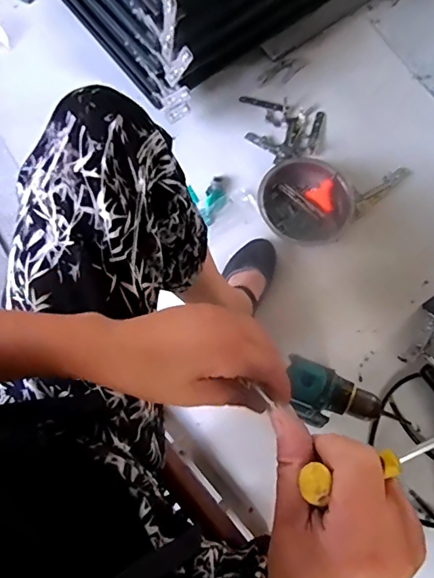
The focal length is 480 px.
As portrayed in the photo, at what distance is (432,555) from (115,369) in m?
0.775

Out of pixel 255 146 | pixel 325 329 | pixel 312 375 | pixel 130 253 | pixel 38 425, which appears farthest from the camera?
pixel 255 146

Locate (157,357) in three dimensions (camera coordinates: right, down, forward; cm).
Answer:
(-4.0, 4.7, 33.0)

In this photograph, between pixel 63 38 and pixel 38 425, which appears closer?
pixel 38 425

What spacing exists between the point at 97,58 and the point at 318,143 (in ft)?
1.709

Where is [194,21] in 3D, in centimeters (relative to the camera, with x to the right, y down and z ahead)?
(-3.5, -42.9, 80.4)

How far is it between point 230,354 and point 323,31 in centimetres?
100.5

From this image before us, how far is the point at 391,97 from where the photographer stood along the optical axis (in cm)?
104.2

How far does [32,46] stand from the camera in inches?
44.10

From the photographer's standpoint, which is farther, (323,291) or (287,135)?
(287,135)

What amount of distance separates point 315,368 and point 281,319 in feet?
0.942

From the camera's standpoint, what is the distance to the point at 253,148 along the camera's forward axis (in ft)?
3.349

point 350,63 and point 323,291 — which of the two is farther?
point 350,63

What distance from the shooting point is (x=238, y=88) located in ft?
3.437

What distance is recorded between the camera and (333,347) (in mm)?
889

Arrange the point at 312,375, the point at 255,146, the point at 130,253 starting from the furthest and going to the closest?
1. the point at 255,146
2. the point at 312,375
3. the point at 130,253

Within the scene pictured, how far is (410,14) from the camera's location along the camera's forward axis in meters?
1.116

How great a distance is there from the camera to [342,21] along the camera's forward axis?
1102 millimetres

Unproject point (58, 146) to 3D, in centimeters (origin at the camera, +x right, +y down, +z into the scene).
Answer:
(-15.4, -13.9, 49.1)

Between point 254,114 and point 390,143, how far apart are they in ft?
0.952

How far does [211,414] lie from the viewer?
872 millimetres

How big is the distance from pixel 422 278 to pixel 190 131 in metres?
0.563

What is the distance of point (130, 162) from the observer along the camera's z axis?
1.646 ft
